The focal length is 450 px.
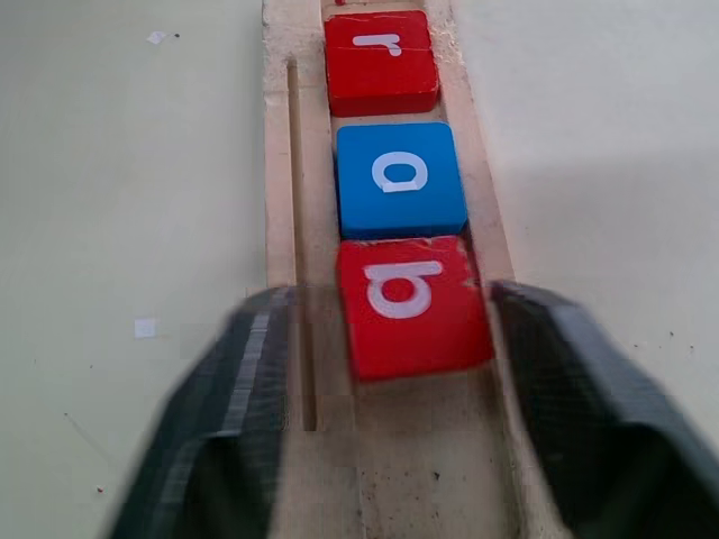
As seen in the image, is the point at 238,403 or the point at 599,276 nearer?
the point at 238,403

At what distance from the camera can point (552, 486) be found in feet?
0.251

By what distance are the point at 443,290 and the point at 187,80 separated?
10.1 centimetres

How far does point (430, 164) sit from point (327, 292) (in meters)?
0.042

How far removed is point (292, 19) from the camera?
0.140 metres

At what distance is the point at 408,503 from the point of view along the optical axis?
9.1 cm

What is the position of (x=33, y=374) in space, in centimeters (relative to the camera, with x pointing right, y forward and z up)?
(-7.7, 10.5, -2.5)

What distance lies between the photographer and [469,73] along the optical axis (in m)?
0.138

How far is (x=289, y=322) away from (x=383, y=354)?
0.022m

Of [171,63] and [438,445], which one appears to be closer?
[438,445]

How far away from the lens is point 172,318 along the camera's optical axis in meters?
0.108

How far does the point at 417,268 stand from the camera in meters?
0.102

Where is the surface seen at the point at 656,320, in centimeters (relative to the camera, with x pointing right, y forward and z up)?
(7.5, 10.8, -1.3)

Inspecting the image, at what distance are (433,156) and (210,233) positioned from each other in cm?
6.1

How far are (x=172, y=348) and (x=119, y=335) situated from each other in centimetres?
1.4

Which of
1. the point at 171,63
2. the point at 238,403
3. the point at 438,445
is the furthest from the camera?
the point at 171,63

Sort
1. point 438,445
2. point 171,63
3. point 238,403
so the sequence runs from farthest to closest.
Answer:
point 171,63 > point 438,445 > point 238,403

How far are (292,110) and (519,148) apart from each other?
2.61 inches

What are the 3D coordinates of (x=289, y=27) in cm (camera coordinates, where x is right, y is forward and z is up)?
(-2.1, 13.9, 7.7)

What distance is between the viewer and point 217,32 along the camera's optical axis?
140mm

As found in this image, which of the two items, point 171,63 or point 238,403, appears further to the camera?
point 171,63

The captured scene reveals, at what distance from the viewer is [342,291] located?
103 millimetres

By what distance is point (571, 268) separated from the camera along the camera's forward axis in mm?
114
